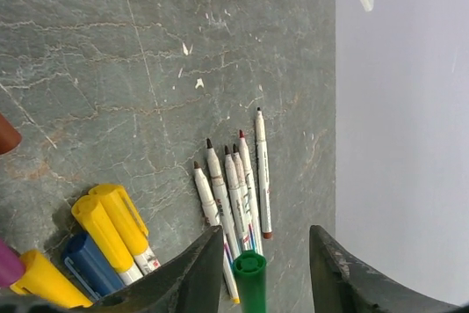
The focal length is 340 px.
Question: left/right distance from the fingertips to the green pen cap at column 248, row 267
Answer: Should be 0.2 inches to the left.

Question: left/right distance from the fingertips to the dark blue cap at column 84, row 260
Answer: Should be 3.1 inches to the left.

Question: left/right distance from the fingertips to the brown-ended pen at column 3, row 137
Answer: Should be 3.5 inches to the left.

